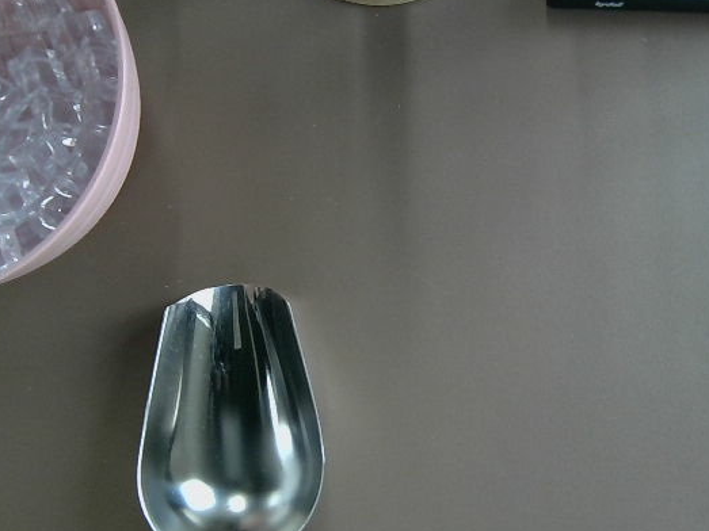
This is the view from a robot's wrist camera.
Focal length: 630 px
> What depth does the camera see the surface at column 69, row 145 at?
31.2 cm
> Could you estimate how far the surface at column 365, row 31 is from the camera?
37.0 cm
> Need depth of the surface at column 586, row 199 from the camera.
36.1 cm
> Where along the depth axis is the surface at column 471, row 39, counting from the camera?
36.8 cm
